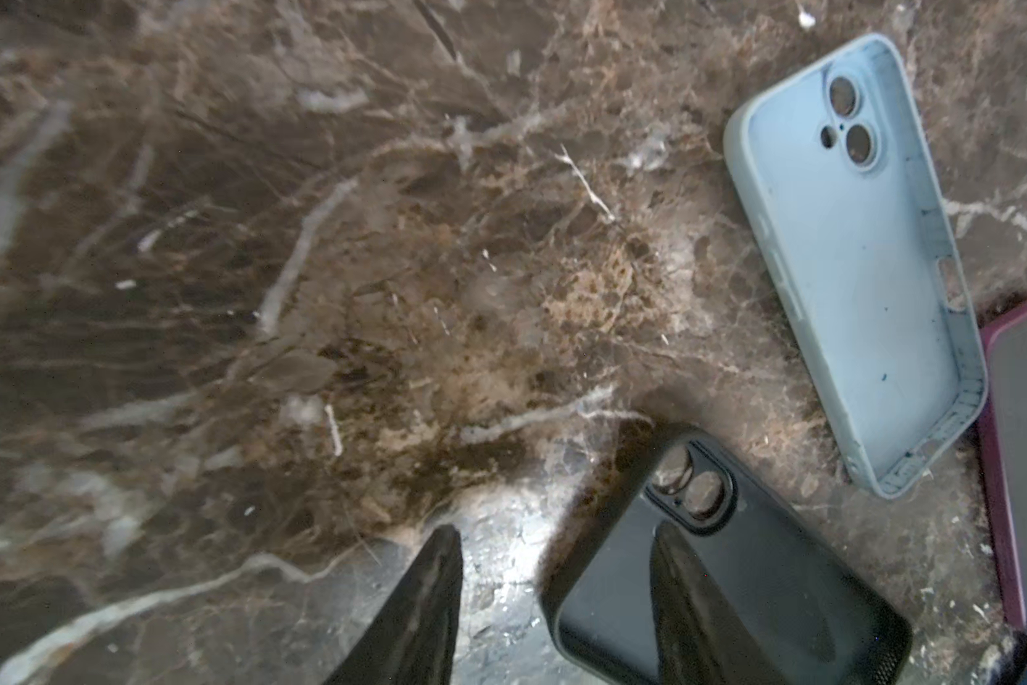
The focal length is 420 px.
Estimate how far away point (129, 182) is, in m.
0.09
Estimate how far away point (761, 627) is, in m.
0.15
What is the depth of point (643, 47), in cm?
12.8
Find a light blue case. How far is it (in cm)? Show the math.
Pixel: (850, 225)
Opposite edges: (799, 73), (942, 450)
Size in pixels = √((942 − 799)² + (450 − 73)²) = 403 px
Real size ≈ 15.0 cm
Depth = focal length × real size / size in pixels = 420 × 15.0 / 403 = 15.6 cm
